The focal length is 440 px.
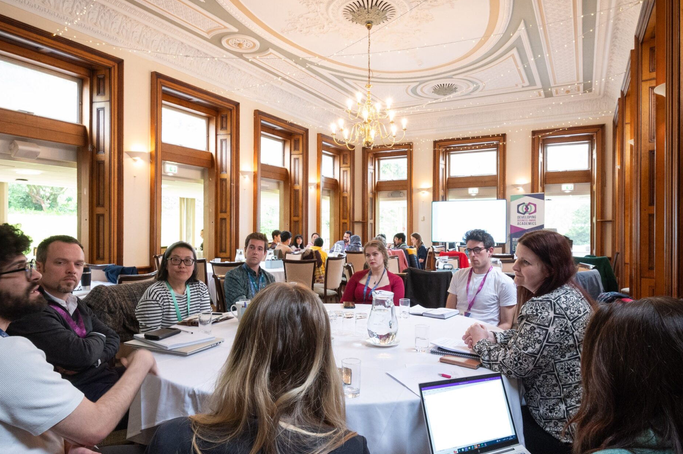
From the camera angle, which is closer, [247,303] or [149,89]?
[247,303]

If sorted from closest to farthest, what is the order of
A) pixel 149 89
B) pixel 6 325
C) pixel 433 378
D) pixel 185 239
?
1. pixel 6 325
2. pixel 433 378
3. pixel 149 89
4. pixel 185 239

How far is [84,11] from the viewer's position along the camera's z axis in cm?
537

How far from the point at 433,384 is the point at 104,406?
0.92m

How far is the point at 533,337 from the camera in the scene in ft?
5.10

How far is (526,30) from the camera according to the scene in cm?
634

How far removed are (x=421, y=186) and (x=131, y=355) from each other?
10.2m

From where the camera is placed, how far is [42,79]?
557 cm

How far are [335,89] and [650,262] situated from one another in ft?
21.4

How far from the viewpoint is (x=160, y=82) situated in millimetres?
6575

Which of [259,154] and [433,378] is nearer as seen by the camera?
[433,378]

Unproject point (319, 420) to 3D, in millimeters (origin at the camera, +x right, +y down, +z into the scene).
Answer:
(-48, 424, 943)

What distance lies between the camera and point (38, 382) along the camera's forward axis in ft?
3.38

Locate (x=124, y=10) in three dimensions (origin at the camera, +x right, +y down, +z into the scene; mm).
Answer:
(-2760, -2749, 5618)

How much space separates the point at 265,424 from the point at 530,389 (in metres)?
1.22

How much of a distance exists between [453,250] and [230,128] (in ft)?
19.0

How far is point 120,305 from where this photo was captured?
2.69 metres

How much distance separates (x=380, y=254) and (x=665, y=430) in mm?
2685

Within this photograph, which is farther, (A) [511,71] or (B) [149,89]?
(A) [511,71]

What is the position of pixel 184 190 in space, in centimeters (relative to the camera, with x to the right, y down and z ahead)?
(-410, -94, 1145)

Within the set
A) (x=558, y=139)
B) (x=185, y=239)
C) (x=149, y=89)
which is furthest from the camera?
(x=185, y=239)

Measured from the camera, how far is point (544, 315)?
158 cm

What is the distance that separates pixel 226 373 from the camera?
1.00m
